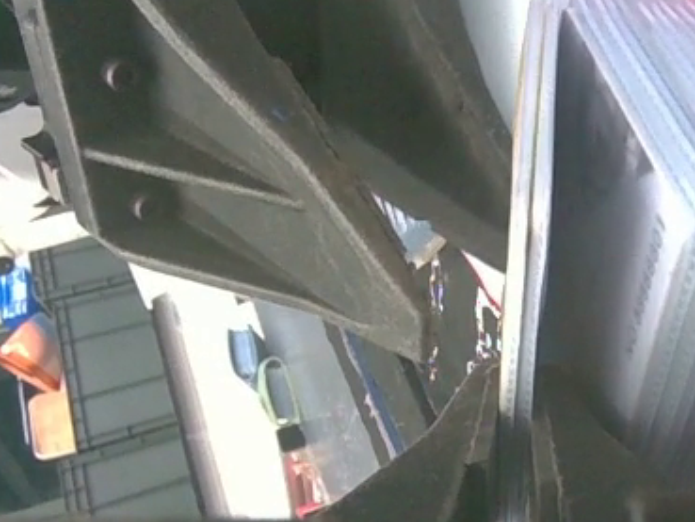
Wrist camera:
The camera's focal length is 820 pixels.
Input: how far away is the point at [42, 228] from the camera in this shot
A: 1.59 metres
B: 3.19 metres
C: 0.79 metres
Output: A
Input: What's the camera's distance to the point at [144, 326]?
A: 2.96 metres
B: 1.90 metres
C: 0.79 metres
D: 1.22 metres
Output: A
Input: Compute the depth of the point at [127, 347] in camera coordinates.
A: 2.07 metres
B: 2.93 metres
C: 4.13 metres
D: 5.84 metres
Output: B
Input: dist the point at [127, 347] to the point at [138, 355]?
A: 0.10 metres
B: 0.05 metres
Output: B
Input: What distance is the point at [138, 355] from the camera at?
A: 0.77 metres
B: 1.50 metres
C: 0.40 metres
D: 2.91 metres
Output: D
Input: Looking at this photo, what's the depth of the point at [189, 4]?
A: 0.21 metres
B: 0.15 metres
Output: B
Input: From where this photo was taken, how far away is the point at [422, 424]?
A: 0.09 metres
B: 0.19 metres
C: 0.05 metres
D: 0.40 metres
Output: D
